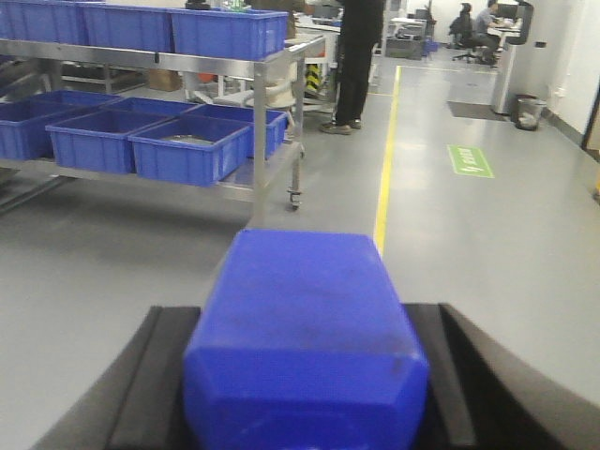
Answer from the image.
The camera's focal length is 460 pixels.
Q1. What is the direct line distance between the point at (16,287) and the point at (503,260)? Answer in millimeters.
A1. about 1967 mm

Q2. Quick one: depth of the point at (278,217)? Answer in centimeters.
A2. about 233.7 cm

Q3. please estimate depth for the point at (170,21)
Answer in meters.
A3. about 1.674 m

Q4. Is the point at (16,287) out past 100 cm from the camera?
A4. yes

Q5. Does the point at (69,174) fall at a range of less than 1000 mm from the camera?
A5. no

